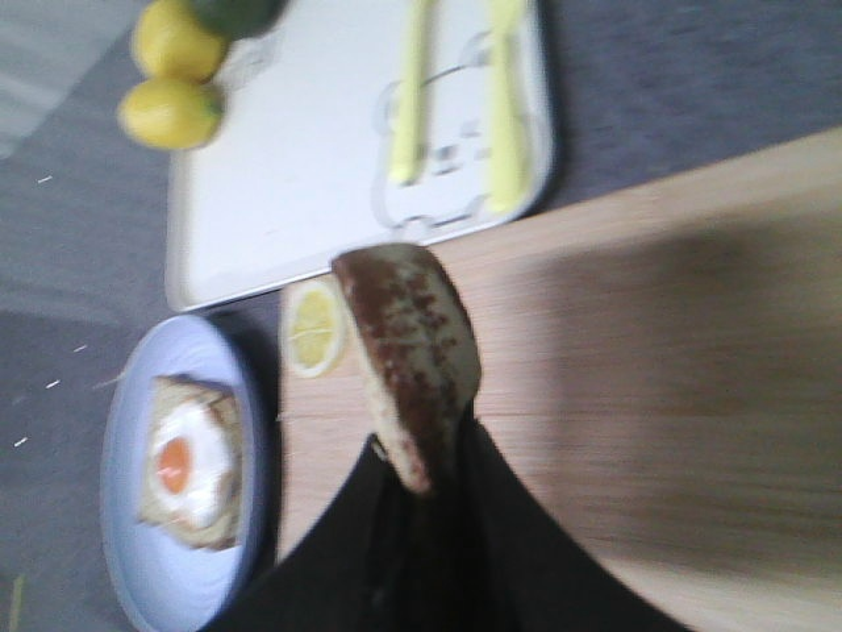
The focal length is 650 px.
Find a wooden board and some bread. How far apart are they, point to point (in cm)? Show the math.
Wooden board: at (659, 319), depth ≈ 23.4 cm
Bread: at (171, 391), depth ≈ 47.5 cm
Gap in the image plane ≈ 27.3 cm
Depth gap = 47.5 - 23.4 = 24.1 cm
Straight-line distance = √(gap in the image plane² + depth gap²) = √(27.3² + 24.1²) = 36.4 cm
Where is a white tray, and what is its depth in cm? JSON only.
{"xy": [291, 190], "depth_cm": 45.1}
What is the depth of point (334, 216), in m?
0.411
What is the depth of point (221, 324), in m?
0.491
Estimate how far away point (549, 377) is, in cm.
26.3
